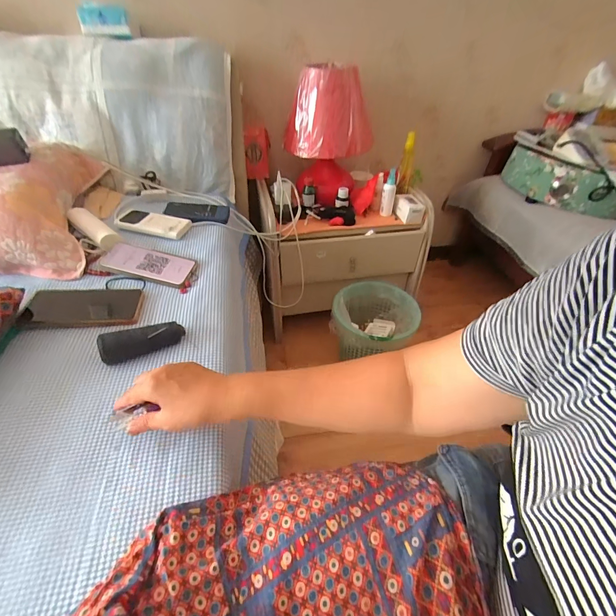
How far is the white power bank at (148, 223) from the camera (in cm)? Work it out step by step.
Edges: (117, 217), (188, 231)
Physical size ≈ 15.5 cm
Size in the image = √((188 - 117)² + (231 - 217)²) = 72 px
Focal length ≈ 330 px
Distance = focal length × physical size / size in the image = 330 × 15.5 / 72 = 71.0 cm
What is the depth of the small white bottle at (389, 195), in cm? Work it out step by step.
Edges: (393, 167), (384, 216)
Physical size ≈ 15.0 cm
Size in the image = √((393 - 384)² + (216 - 167)²) = 50 px
Distance = focal length × physical size / size in the image = 330 × 15.0 / 50 = 99.0 cm
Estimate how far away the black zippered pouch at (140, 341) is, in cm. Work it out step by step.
Edges: (97, 349), (185, 334)
Physical size ≈ 12.6 cm
Size in the image = √((185 - 97)² + (349 - 334)²) = 89 px
Distance = focal length × physical size / size in the image = 330 × 12.6 / 89 = 46.7 cm
